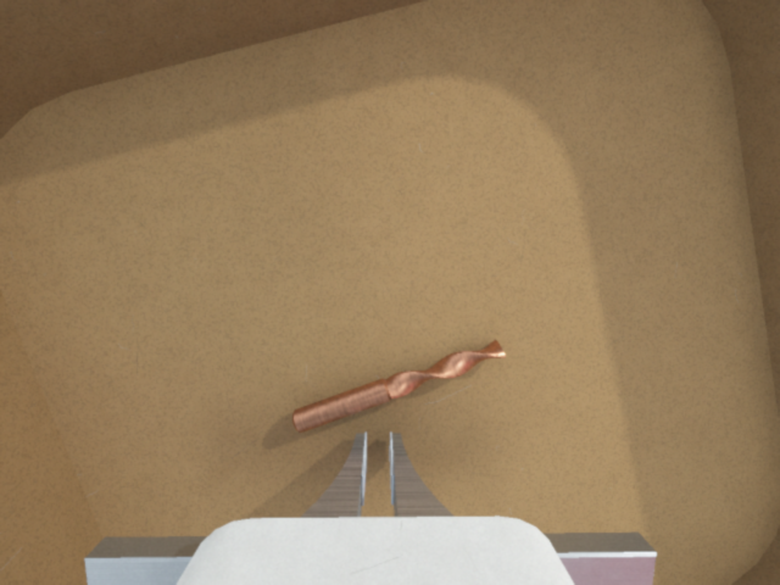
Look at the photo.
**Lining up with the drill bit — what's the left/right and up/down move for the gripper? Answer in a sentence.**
Shift it 4 millimetres to the right and 23 millimetres up.

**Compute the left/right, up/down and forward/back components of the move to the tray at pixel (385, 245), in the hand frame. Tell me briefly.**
3 millimetres to the right, 73 millimetres up and 4 millimetres forward.

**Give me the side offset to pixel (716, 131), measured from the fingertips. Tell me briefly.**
Roughly 121 millimetres to the right for pixel (716, 131).

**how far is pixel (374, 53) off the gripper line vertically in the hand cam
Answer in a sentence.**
Offset is 136 millimetres up.

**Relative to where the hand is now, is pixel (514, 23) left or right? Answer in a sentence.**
I'd say right.

